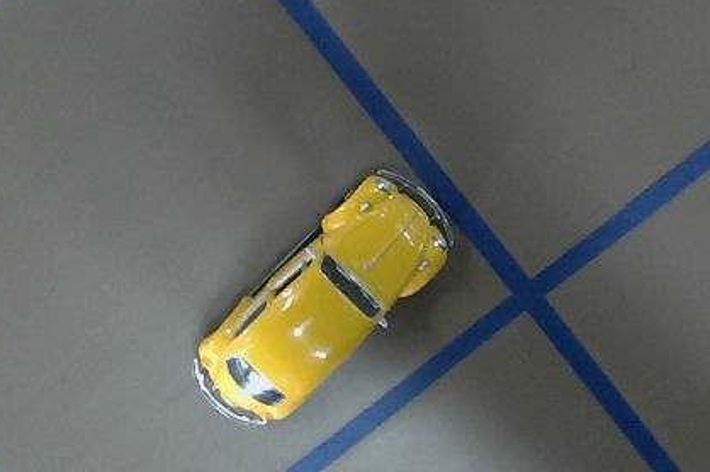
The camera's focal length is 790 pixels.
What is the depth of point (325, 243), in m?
0.31
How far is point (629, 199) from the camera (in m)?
0.34
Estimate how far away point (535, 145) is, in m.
0.33
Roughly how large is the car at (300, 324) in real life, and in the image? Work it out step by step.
Actual size ≈ 13.3 cm
Opposite edges: (215, 408), (431, 197)
Size in the image = √((431 − 215)² + (408 − 197)²) = 302 px
